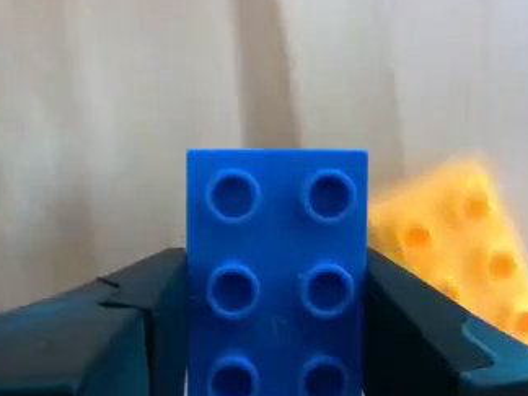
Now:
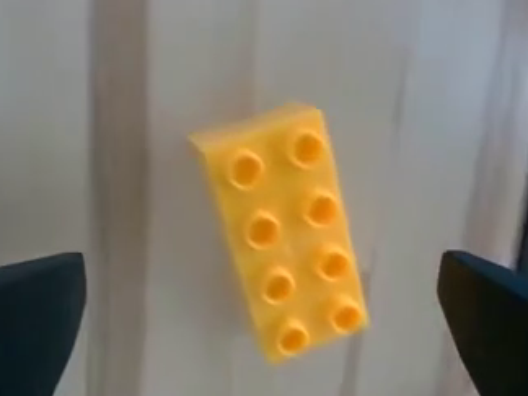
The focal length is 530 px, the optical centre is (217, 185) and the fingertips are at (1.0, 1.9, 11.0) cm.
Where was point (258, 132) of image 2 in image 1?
[423, 191]
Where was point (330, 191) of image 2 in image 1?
[505, 241]
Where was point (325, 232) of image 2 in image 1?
[510, 287]
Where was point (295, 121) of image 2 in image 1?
[460, 174]
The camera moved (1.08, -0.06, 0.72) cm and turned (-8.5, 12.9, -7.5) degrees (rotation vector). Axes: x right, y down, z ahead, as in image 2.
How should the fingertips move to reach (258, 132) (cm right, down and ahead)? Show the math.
In image 1: (423, 191)
Lens distortion: small
Corrected for the turn = (423, 191) rotated by (8.5, -12.9, 7.5) degrees = (298, 132)
Disparity in x = 298 - 258 = 40 px
Pixels from centre = 298 - 217 = 81 px
Depth = (focal length * move right - pixels from centre * move ahead) / disparity = (530 * 1.08 - 81 * 0.72) / 40 = (572.4 - 58.32) / 40 = 514.08 / 40 = 12.9 cm
Right of the camera = (x - centre x) * depth / focal length = (258 - 217) * 12.9 / 530 = 1.0 cm
Down from the camera = (y - centre y) * depth / focal length = (132 - 185) * 12.9 / 530 = -1.3 cm
Offset = (right, down, depth) - fingertips = (1.0, -1.3, 12.9) - (1.0, 1.9, 11.0) = (0.0, -3.2, 1.9) cm
Would the fingertips close on that exact spot? no
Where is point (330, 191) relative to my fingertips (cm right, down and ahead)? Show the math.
In image 1: (505, 241)
Lens distortion: small, but there's too little parallax to triangulate reliably
Depth by eye ≈ 13.1 cm
Right of the camera = (x - centre x) * depth / focal length = (330 - 217) * 13.1 / 530 = 2.8 cm
Down from the camera = (y - centre y) * depth / focal length = (191 - 185) * 13.1 / 530 = 0.1 cm
Offset = (right, down, depth) - fingertips = (2.8, 0.1, 13.1) - (1.0, 1.9, 11.0) = (1.8, -1.8, 2.1) cm
Would the fingertips close on that exact spot? no
